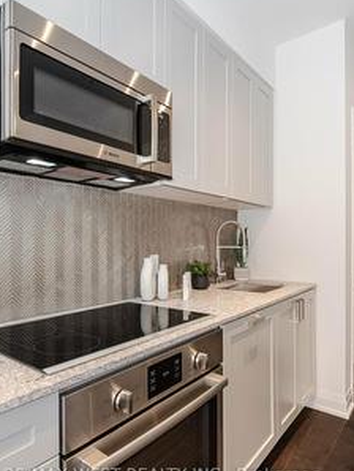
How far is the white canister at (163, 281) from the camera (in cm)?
189.3
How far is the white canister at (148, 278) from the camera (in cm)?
183.6
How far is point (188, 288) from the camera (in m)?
1.981
